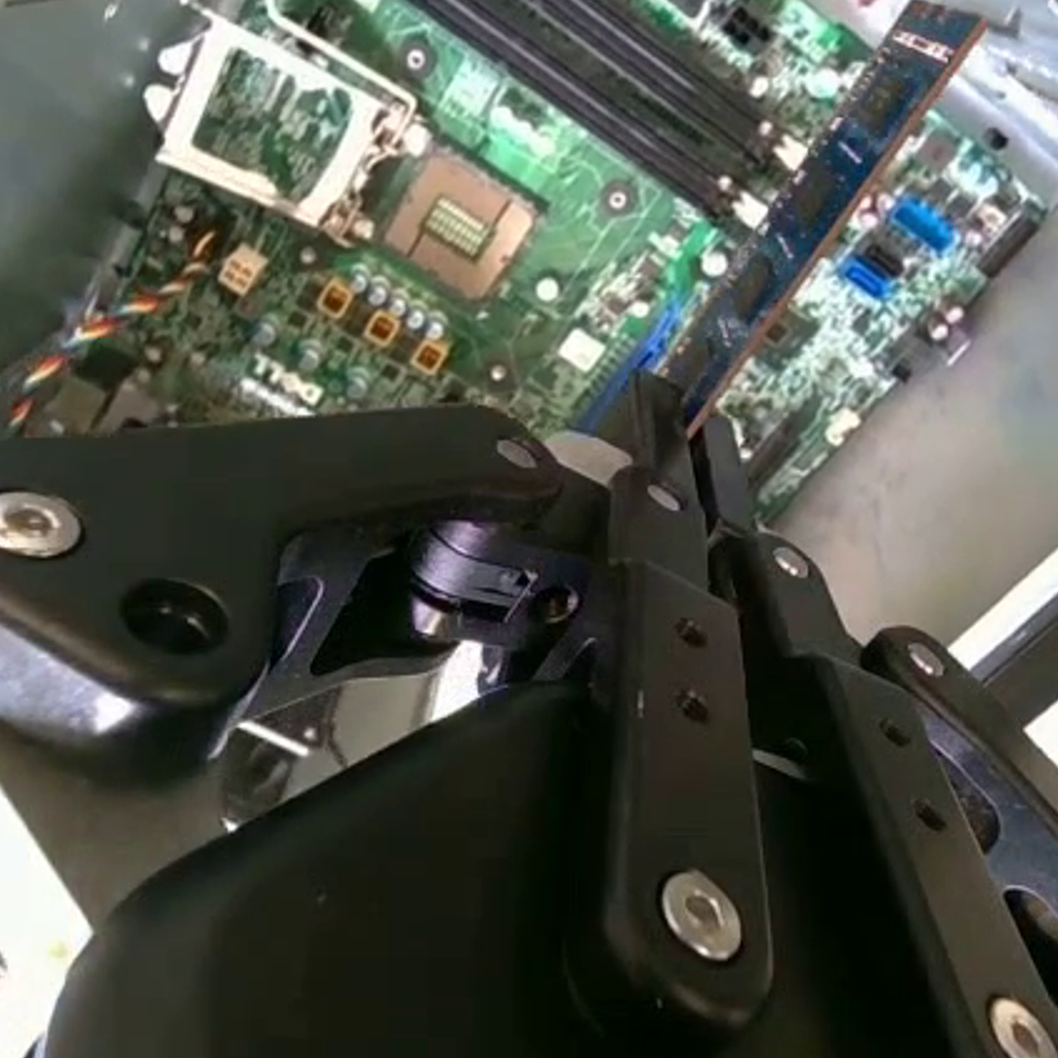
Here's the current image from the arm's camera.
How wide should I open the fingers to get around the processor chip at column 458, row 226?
To fit around the processor chip at column 458, row 226, the fingers should spread 0.040 m.
